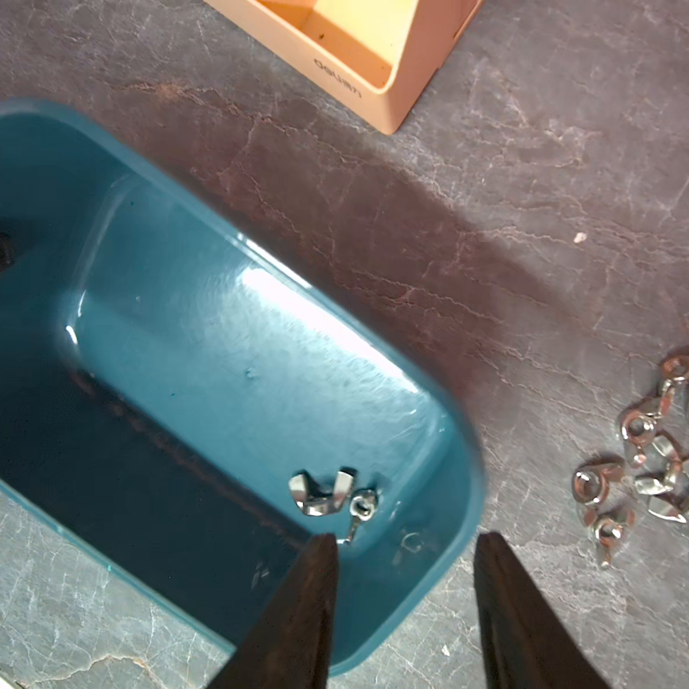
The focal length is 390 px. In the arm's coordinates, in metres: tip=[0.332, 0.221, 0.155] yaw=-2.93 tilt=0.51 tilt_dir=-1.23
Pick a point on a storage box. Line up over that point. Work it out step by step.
Storage box: at (370, 49)
Going straight down, the gripper lands at: (419, 441)
Gap right in the image: about -0.031 m
Gap up in the image: about 0.219 m
Image right, in the arm's axes = (cos(yaw), sin(yaw)) = (cos(-2.93), sin(-2.93)) = (-0.978, -0.210)
Image up, in the arm's axes = (-sin(yaw), cos(yaw)) = (0.210, -0.978)
Move = gap right * image right + gap up * image up = -0.031 * (-0.978, -0.210) + 0.219 * (0.210, -0.978) = (0.076, -0.208) m
Goal = tip + move = (0.332, 0.221) + (0.076, -0.208) = (0.408, 0.013) m
Length of the move = sqrt(0.076^2 + (-0.208)^2) = 0.221 m
Already lined up (within 0.02 m)? 0.221 >= 0.02, so no
